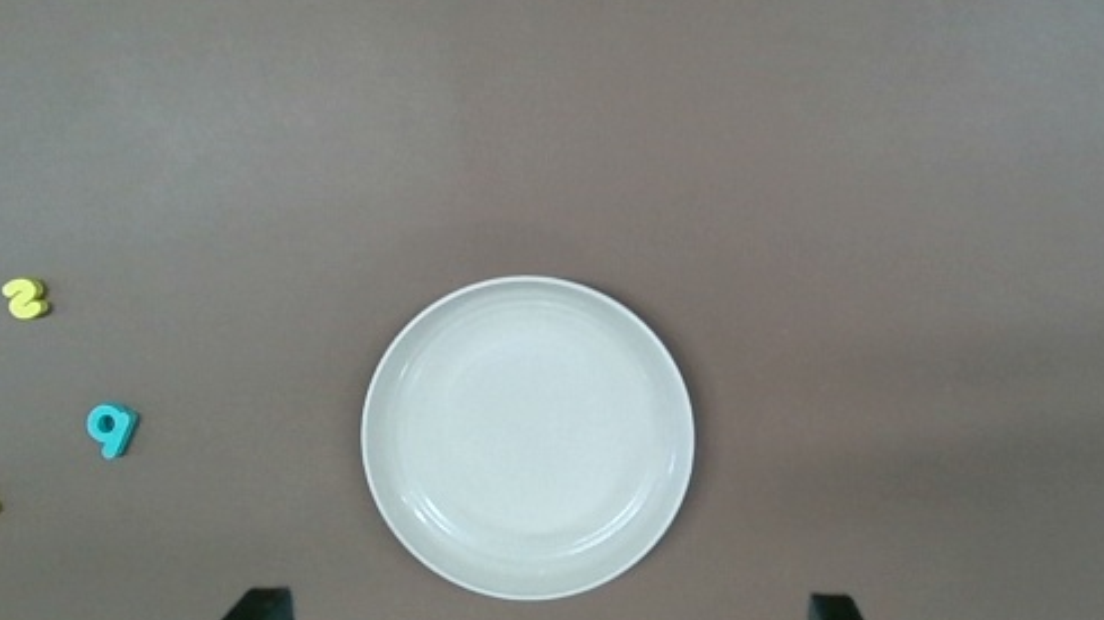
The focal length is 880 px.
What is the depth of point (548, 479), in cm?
54.3
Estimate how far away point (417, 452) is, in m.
0.54
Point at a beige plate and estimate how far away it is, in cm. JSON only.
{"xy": [530, 434], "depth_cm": 54.0}
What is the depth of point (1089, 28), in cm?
51.6
